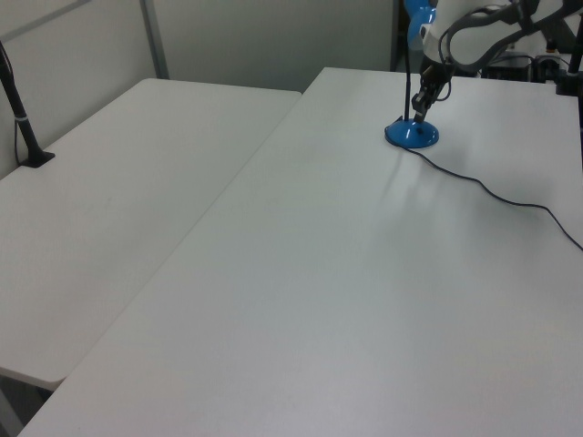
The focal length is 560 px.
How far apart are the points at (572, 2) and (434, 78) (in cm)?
34.9
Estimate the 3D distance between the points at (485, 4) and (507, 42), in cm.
13.4
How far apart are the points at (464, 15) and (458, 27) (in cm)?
9.1
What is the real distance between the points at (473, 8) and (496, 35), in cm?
13.0
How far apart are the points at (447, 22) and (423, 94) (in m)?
0.172
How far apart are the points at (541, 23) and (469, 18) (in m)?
0.128
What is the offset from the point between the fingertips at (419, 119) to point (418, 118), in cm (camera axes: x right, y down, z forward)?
-0.6, 0.1, -1.7
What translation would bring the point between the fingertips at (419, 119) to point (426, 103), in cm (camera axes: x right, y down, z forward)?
0.3, -2.8, -5.9
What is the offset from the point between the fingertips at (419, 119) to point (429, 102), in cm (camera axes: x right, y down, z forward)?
0.8, -2.8, -6.5
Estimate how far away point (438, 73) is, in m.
1.209
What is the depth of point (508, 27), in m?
0.977
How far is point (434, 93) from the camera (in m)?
1.260
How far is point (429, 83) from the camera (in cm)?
123.2
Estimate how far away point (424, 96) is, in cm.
126.6
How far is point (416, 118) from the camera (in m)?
1.333
